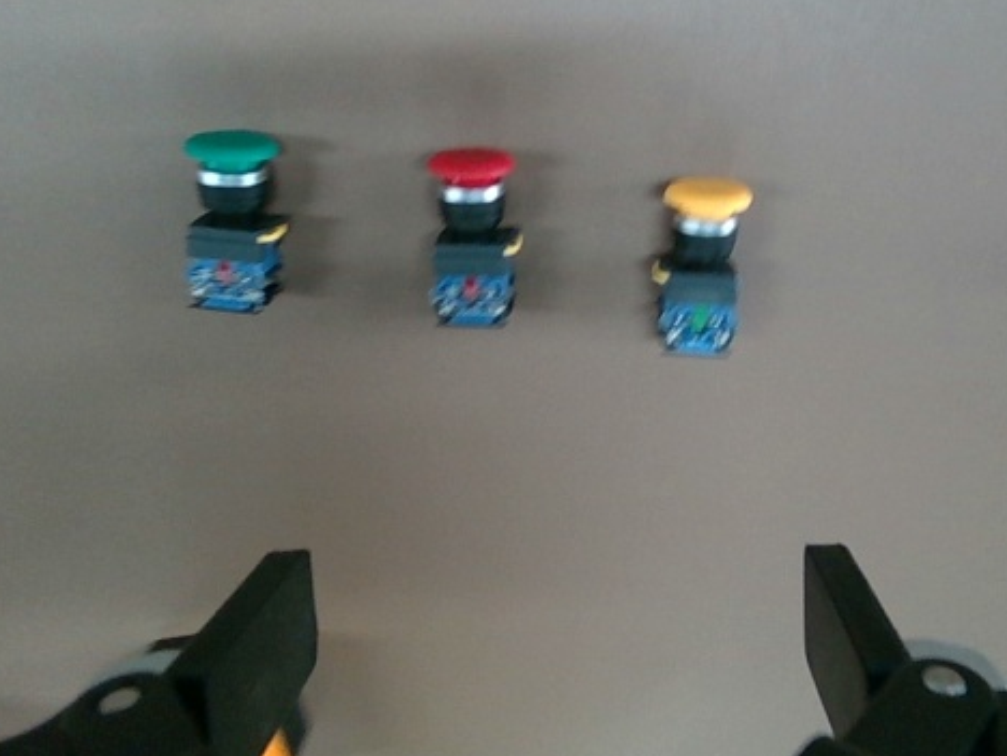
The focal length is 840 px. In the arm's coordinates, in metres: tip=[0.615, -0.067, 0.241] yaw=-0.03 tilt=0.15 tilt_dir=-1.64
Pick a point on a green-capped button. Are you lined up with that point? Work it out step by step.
Green-capped button: at (233, 151)
Going straight down, the gripper lands at: (588, 241)
Offset right in the image ≈ -0.155 m
Offset up in the image ≈ 0.050 m
Image right, in the arm's axes = (cos(yaw), sin(yaw)) = (cos(-0.03), sin(-0.03)) = (1.000, -0.030)
Image up, in the arm's axes = (-sin(yaw), cos(yaw)) = (0.030, 1.000)
Move = offset right × image right + offset up × image up = -0.155 × (1.000, -0.030) + 0.050 × (0.030, 1.000) = (-0.153, 0.055) m
New position = tip + move = (0.615, -0.067) + (-0.153, 0.055) = (0.462, -0.012) m
Length of the move = √((-0.153)² + 0.055²) = 0.163 m
Lined up (within 0.02 m)? 0.163 ≥ 0.02, so no
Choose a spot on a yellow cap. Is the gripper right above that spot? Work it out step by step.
Yellow cap: at (702, 199)
Going straight down, the gripper lands at: (588, 241)
Offset right in the image ≈ 0.052 m
Offset up in the image ≈ 0.026 m
Image right, in the arm's axes = (cos(yaw), sin(yaw)) = (cos(-0.03), sin(-0.03)) = (1.000, -0.030)
Image up, in the arm's axes = (-sin(yaw), cos(yaw)) = (0.030, 1.000)
Move = offset right × image right + offset up × image up = 0.052 × (1.000, -0.030) + 0.026 × (0.030, 1.000) = (0.053, 0.024) m
New position = tip + move = (0.615, -0.067) + (0.053, 0.024) = (0.668, -0.043) m
Length of the move = √(0.053² + 0.024²) = 0.058 m
Lined up (within 0.02 m)? 0.058 ≥ 0.02, so no
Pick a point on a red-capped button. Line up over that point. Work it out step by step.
Red-capped button: at (467, 166)
Going straight down, the gripper lands at: (588, 241)
Offset right in the image ≈ -0.052 m
Offset up in the image ≈ 0.041 m
Image right, in the arm's axes = (cos(yaw), sin(yaw)) = (cos(-0.03), sin(-0.03)) = (1.000, -0.030)
Image up, in the arm's axes = (-sin(yaw), cos(yaw)) = (0.030, 1.000)
Move = offset right × image right + offset up × image up = -0.052 × (1.000, -0.030) + 0.041 × (0.030, 1.000) = (-0.051, 0.043) m
New position = tip + move = (0.615, -0.067) + (-0.051, 0.043) = (0.564, -0.024) m
Length of the move = √((-0.051)² + 0.043²) = 0.067 m
Lined up already (within 0.02 m)? 0.067 ≥ 0.02, so no
